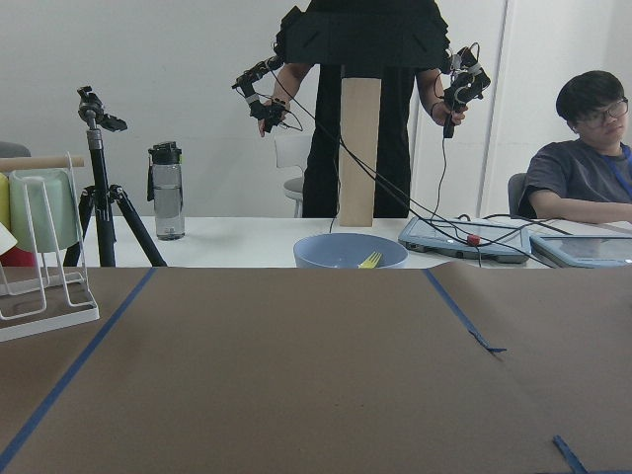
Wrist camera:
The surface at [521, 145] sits 2.56 metres from the camera.
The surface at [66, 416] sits 0.36 metres from the camera.
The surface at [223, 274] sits 0.65 metres from the camera.
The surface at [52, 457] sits 0.32 metres from the camera.
